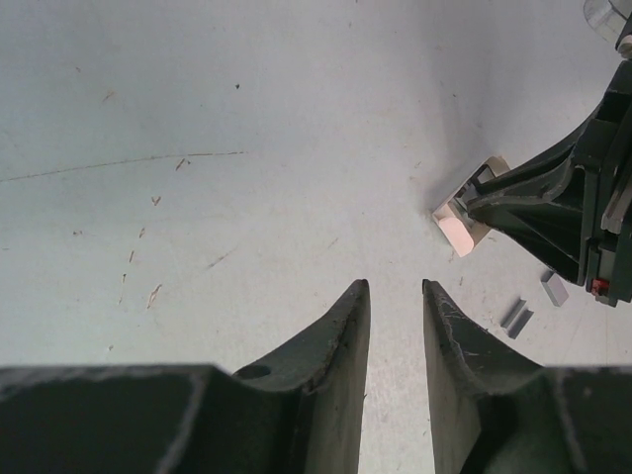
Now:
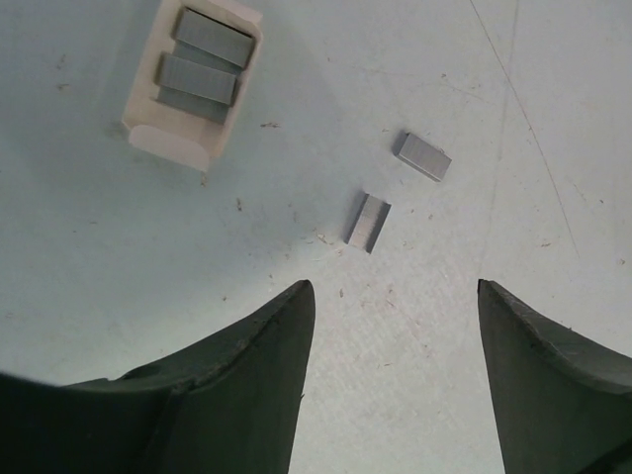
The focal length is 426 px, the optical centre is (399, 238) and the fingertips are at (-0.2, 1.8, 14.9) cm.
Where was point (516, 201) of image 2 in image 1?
[587, 334]
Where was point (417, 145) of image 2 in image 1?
[556, 282]
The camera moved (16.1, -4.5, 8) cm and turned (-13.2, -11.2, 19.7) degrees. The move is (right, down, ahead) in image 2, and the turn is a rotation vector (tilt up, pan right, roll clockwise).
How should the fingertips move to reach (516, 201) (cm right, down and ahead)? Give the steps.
In image 1: (587, 334)
Lens distortion: small
With the camera's turn undone = (587, 334) rotated by (13.2, 11.2, -19.7) degrees = (701, 150)
Shift in x = 701 - 516 = 185 px
Pixels from centre = 701 - 399 = 302 px
Depth = (focal length × move right - pixels from centre × move ahead) / shift = (426 × 16.1 - 302 × 8) / 185 = (6858.6 - 2416) / 185 = 4442.6 / 185 = 24.0 cm
Right of the camera = (x - centre x) × depth / focal length = (516 - 399) × 24.0 / 426 = 6.6 cm
Down from the camera = (y - centre y) × depth / focal length = (201 - 238) × 24.0 / 426 = -2.1 cm
Offset = (right, down, depth) - fingertips = (6.6, -2.1, 24.0) - (-0.2, 1.8, 14.9) = (6.8, -3.9, 9.1) cm
Would the fingertips close on that exact spot? no
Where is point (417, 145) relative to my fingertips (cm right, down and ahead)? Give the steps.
In image 1: (556, 282)
Lens distortion: small
With the camera's turn undone = (556, 282) rotated by (13.2, 11.2, -19.7) degrees = (651, 106)
Shift in x = 651 - 417 = 234 px
Pixels from centre = 651 - 399 = 252 px
Depth = (focal length × move right - pixels from centre × move ahead) / shift = (426 × 16.1 - 252 × 8) / 234 = (6858.6 - 2016) / 234 = 4842.6 / 234 = 20.7 cm
Right of the camera = (x - centre x) × depth / focal length = (417 - 399) × 20.7 / 426 = 0.9 cm
Down from the camera = (y - centre y) × depth / focal length = (145 - 238) × 20.7 / 426 = -4.5 cm
Offset = (right, down, depth) - fingertips = (0.9, -4.5, 20.7) - (-0.2, 1.8, 14.9) = (1.1, -6.3, 5.8) cm
Would the fingertips close on that exact spot? no
